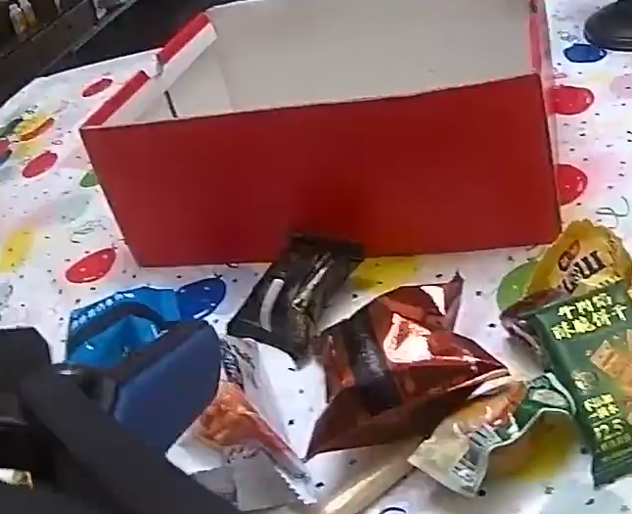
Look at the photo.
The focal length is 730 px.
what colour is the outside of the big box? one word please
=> red
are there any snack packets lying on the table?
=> yes, there are several snack packets on the table.
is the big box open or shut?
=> it's open at the top.
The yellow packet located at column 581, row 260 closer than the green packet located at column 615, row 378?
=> No.
